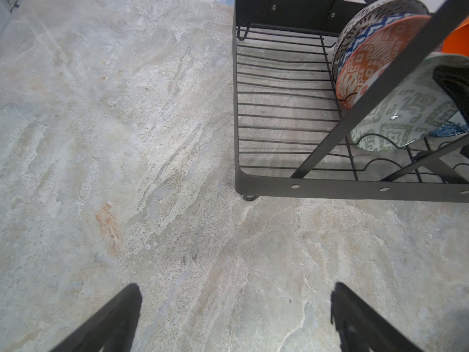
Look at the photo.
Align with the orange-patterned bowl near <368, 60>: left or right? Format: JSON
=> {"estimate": "right"}
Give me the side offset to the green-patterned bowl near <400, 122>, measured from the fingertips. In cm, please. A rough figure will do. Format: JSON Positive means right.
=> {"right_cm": 22}
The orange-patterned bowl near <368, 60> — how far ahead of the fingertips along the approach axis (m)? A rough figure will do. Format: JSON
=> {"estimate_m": 0.21}
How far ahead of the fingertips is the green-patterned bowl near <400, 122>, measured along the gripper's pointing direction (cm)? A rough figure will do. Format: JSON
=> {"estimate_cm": 20}
